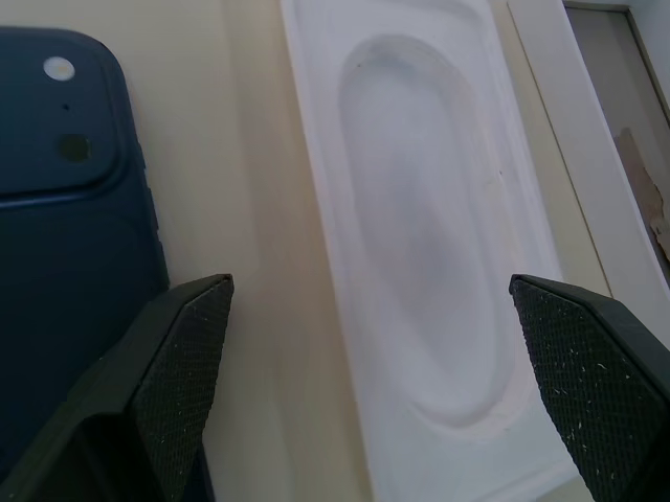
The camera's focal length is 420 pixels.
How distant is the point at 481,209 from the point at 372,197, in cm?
Estimated: 5.0 cm.
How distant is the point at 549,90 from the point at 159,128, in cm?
Estimated: 17.6 cm.
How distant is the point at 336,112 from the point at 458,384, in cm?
Estimated: 10.0 cm.
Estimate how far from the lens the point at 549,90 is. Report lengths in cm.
Its depth is about 19.6 cm.
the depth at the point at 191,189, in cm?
The camera is 11.7 cm from the point at 191,189.
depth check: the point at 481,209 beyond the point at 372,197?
yes
